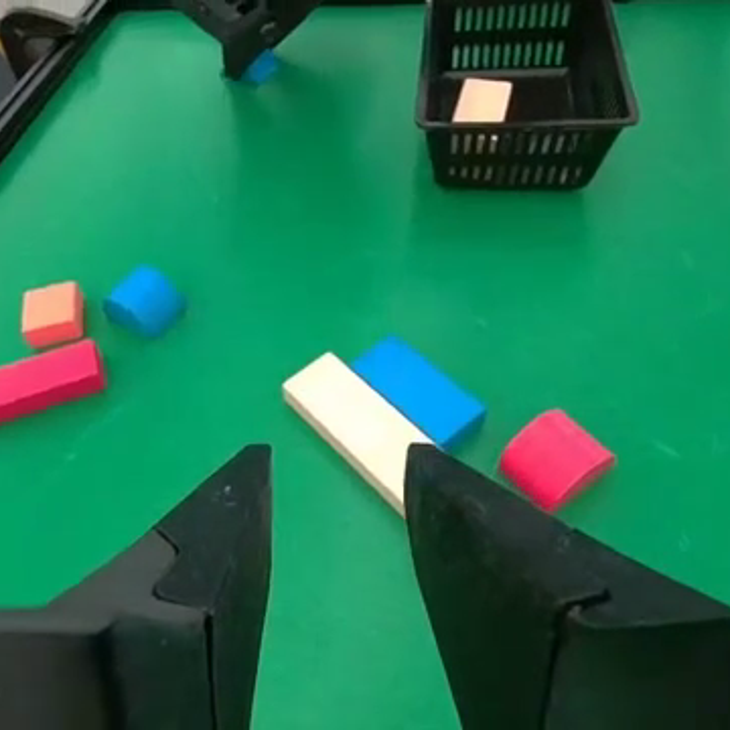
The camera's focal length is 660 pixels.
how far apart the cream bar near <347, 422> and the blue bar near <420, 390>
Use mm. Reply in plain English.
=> As the crow flies, the cream bar near <347, 422> to the blue bar near <420, 390> is 37 mm.
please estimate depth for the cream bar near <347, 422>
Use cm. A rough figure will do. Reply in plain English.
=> The cream bar near <347, 422> lies at roughly 29 cm from the camera.
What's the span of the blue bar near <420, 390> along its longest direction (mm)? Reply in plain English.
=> The longest side of the blue bar near <420, 390> is approximately 61 mm.
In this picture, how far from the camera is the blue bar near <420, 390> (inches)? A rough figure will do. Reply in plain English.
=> In this image, the depth of the blue bar near <420, 390> is roughly 12 in.
